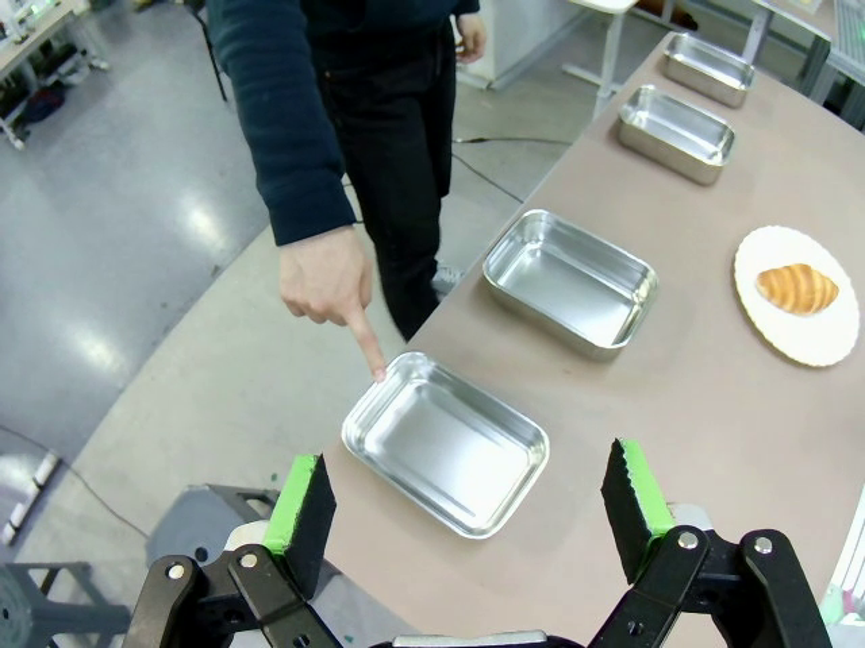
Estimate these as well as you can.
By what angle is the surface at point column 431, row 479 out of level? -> 1 deg
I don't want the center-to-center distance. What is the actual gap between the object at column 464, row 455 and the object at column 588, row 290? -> 9.6 cm
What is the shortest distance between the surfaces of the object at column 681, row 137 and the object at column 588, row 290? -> 21.6 cm
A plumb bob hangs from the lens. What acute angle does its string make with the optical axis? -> 28 deg
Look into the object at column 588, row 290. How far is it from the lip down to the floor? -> 5.5 cm
